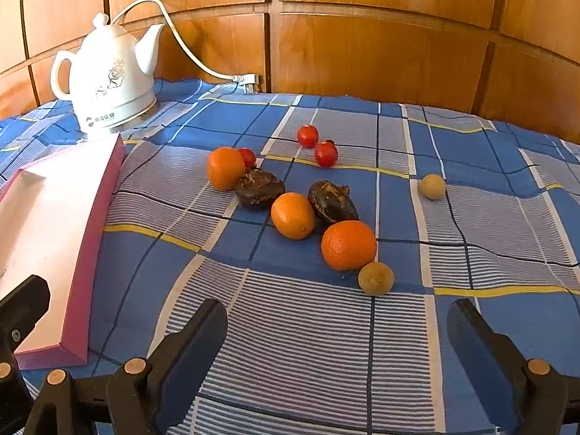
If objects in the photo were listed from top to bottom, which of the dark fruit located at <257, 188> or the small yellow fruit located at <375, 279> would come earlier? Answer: The dark fruit.
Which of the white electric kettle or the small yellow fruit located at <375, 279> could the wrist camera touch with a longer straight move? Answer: The white electric kettle.
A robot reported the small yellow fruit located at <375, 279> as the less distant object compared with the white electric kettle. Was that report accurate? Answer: Yes.
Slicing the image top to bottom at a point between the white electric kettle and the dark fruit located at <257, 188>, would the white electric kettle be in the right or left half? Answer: Left.
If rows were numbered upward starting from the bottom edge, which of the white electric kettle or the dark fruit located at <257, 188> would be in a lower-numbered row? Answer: The dark fruit.
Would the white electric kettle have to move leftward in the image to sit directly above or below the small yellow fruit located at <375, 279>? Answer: No.
